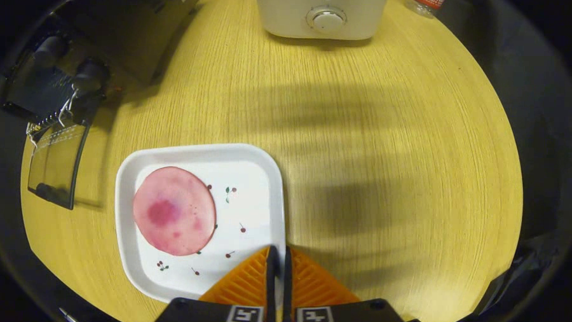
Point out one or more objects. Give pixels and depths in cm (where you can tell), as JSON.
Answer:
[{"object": "black toaster oven", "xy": [108, 35]}, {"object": "white square plate", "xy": [254, 188], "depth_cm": 14.6}, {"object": "wooden table", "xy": [368, 144], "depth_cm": 15.0}]

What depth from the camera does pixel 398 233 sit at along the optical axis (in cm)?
12.8

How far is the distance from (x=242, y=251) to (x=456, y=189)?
0.189 meters

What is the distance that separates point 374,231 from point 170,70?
10.83 inches

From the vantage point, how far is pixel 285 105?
0.537 ft

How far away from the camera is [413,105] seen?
6.17 inches

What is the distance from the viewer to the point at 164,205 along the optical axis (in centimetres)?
13.9

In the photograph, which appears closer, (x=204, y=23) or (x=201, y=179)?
(x=201, y=179)

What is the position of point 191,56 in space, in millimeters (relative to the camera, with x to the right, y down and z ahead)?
(-111, -142, 192)

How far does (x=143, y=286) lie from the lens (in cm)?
11.1

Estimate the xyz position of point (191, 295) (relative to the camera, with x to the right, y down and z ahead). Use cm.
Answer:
(-7.8, 12.7, 11.9)

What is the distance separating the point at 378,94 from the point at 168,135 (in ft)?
0.643

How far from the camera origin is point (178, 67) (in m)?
0.189

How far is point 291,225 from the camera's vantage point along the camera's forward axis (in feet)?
0.457

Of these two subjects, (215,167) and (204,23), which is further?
(204,23)

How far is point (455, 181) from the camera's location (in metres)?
0.134

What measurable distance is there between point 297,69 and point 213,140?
10.6cm
